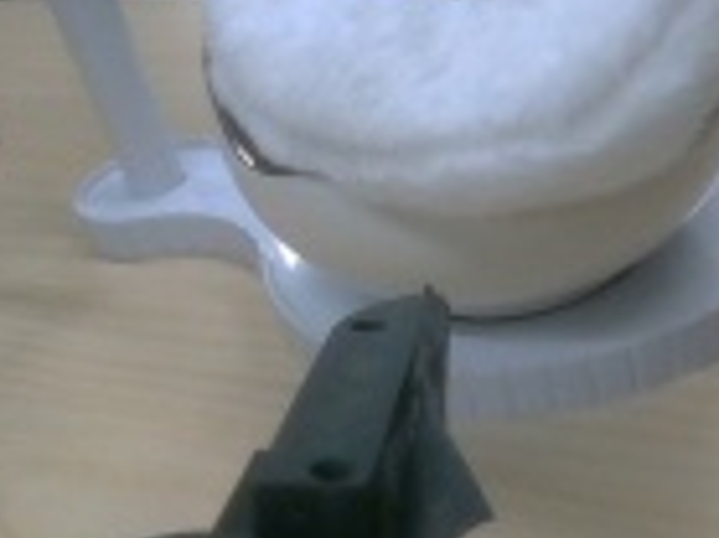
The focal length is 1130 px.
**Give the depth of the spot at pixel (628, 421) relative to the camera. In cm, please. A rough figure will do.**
26 cm, roughly.

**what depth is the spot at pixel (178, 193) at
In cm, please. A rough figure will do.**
The camera is 40 cm from the spot at pixel (178, 193).

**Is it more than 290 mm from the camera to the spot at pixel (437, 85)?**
no

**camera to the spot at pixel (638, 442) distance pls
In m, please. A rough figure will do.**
0.25 m.

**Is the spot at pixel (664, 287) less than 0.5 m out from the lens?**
yes

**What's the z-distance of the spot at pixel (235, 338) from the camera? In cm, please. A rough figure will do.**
Roughly 34 cm from the viewpoint.

